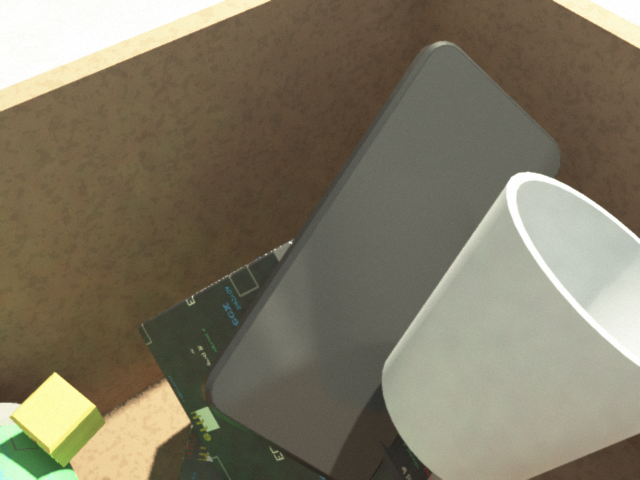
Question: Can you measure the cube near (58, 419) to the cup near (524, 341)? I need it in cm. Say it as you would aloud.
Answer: Twenty centimetres.

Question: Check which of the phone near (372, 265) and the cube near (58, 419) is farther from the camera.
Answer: The cube.

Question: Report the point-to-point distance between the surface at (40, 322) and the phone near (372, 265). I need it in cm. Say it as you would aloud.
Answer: Seventeen centimetres.

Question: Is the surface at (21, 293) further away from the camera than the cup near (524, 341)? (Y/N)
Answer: Y.

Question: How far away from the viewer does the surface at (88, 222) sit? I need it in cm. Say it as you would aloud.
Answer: Thirty centimetres.

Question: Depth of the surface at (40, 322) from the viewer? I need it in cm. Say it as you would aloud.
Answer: Thirty-two centimetres.

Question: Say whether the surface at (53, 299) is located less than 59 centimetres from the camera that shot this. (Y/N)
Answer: Y.

